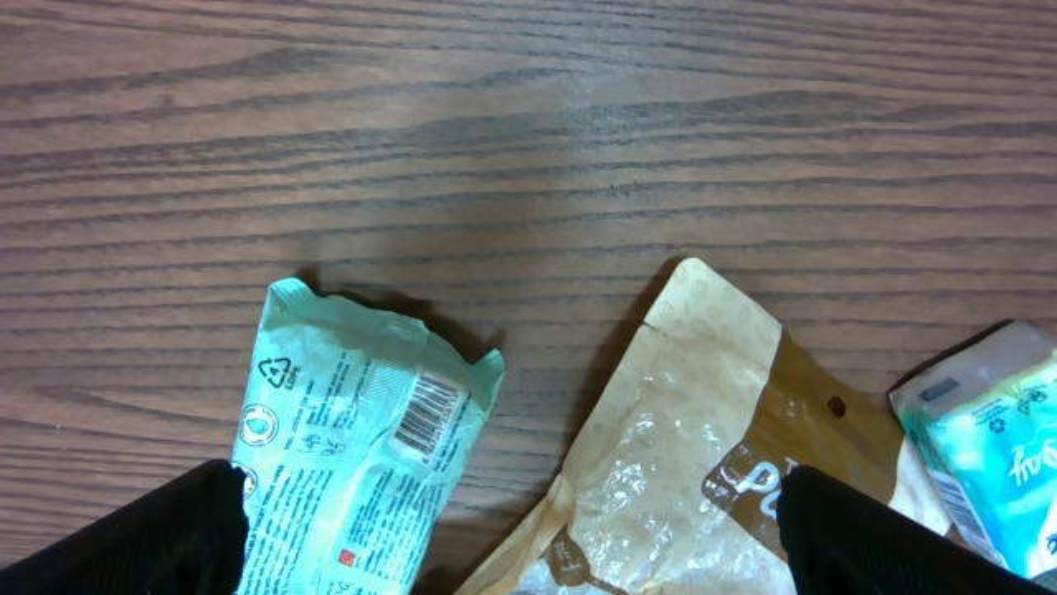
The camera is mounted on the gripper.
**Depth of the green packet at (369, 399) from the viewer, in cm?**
16.6 cm

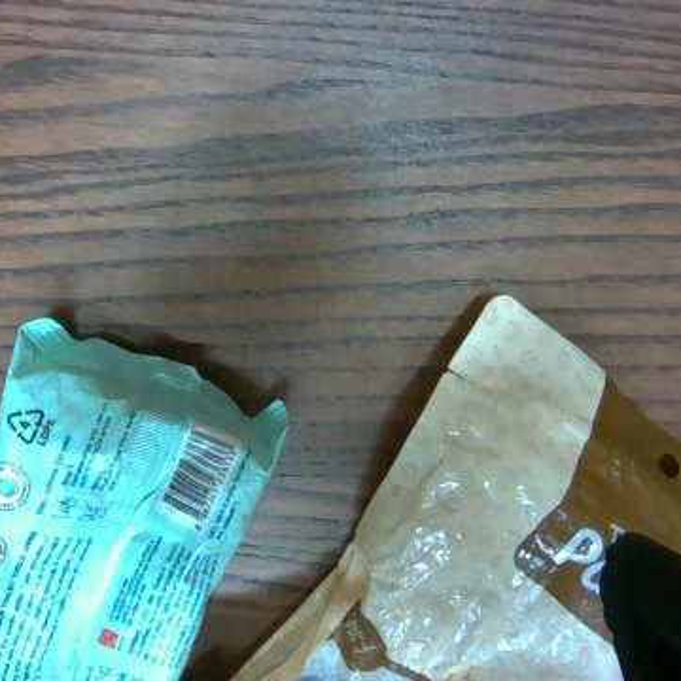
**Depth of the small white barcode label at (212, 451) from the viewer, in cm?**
16.8 cm

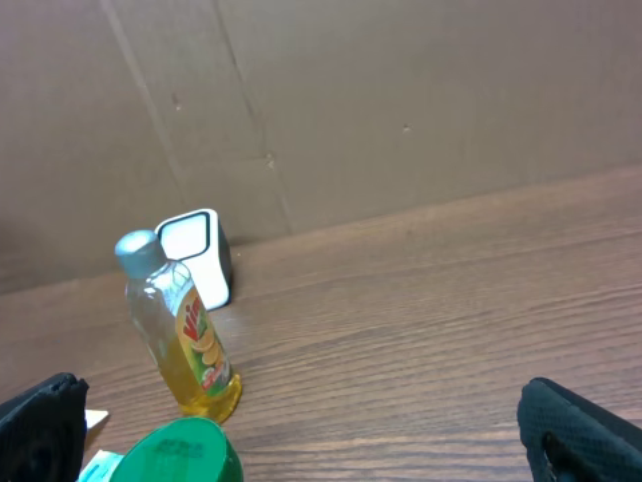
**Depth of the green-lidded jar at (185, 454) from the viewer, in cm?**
22.6 cm

